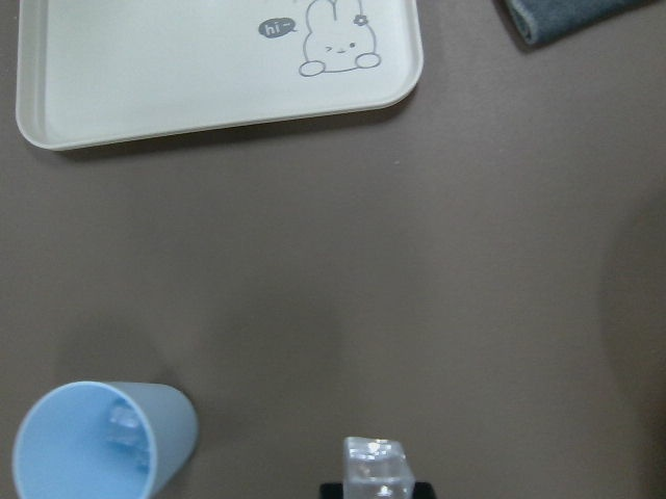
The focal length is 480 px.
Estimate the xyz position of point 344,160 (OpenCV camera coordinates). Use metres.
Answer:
(0.007, -0.062, 0.341)

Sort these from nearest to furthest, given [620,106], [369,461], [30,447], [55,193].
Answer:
1. [369,461]
2. [30,447]
3. [620,106]
4. [55,193]

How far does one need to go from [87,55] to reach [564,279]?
0.390 m

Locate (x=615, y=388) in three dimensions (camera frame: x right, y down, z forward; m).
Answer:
(0.174, 0.087, 0.297)

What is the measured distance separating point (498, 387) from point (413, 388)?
0.176 ft

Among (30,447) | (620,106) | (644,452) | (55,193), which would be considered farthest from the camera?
(55,193)

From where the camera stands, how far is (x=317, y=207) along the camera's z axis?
33.8 centimetres

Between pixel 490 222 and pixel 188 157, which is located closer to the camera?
pixel 490 222

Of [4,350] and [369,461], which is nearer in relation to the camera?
[369,461]

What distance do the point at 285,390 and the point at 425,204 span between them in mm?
157

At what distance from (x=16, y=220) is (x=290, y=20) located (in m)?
0.257

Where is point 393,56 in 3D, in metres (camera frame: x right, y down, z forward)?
(0.043, -0.139, 0.348)

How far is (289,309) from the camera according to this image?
0.328 meters

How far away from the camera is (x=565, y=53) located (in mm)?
336

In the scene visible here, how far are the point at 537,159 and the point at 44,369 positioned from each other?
0.374 m

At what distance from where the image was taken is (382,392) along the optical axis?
0.312 meters

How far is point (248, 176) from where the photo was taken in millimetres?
348

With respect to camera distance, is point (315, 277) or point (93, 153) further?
point (93, 153)

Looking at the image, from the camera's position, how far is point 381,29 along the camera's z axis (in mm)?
353

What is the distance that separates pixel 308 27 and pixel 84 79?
180mm

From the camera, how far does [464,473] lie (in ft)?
0.979

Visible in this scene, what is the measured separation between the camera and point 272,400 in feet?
1.046

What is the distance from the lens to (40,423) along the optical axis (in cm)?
25.4
